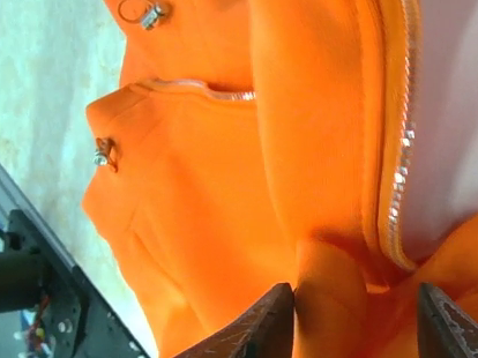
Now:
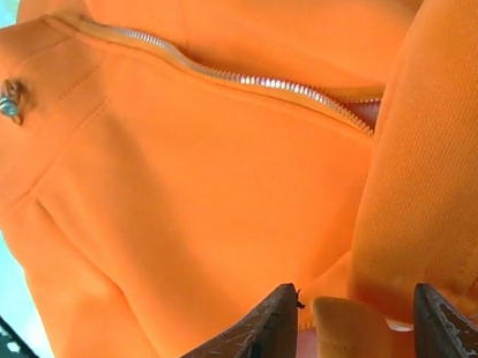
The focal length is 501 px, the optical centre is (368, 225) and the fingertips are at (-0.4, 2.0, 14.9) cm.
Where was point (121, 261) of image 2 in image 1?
[189, 273]
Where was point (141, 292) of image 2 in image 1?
[203, 299]
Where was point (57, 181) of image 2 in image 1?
[143, 214]
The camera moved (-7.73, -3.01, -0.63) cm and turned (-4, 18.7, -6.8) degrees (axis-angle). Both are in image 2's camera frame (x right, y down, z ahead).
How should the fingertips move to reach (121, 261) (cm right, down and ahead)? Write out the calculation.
Match in image 1: (189, 273)
Lens distortion: small
Corrected for the turn = (189, 273) rotated by (4, -18.7, 6.8) degrees = (-31, 207)
Shift in x = -31 - 121 = -152 px
Pixels from centre = -31 - 368 = -399 px
Depth = (focal length * move right - pixels from centre * move ahead) / shift = (501 * (-7.73) - (-399) * (-0.63)) / (-152) = (-3872.73 - 251.37) / (-152) = -4124.1 / (-152) = 27.1 cm
Right of the camera = (x - centre x) * depth / focal length = (121 - 368) * 27.1 / 501 = -13.4 cm
Down from the camera = (y - centre y) * depth / focal length = (261 - 225) * 27.1 / 501 = 1.9 cm
Offset = (right, down, depth) - fingertips = (-13.4, 1.9, 27.1) - (-0.4, 2.0, 14.9) = (-13.0, -0.1, 12.2) cm
Between the fingers? no
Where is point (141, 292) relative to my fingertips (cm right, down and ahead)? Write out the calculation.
Match in image 1: (203, 299)
Lens distortion: small
Corrected for the turn = (203, 299) rotated by (4, -18.7, 6.8) degrees = (-14, 239)
Shift in x = -14 - 141 = -155 px
Pixels from centre = -14 - 368 = -382 px
Depth = (focal length * move right - pixels from centre * move ahead) / shift = (501 * (-7.73) - (-382) * (-0.63)) / (-155) = (-3872.73 - 240.66) / (-155) = -4113.39 / (-155) = 26.5 cm
Right of the camera = (x - centre x) * depth / focal length = (141 - 368) * 26.5 / 501 = -12.0 cm
Down from the camera = (y - centre y) * depth / focal length = (292 - 225) * 26.5 / 501 = 3.5 cm
Offset = (right, down, depth) - fingertips = (-12.0, 3.5, 26.5) - (-0.4, 2.0, 14.9) = (-11.6, 1.5, 11.6) cm
Between the fingers? no
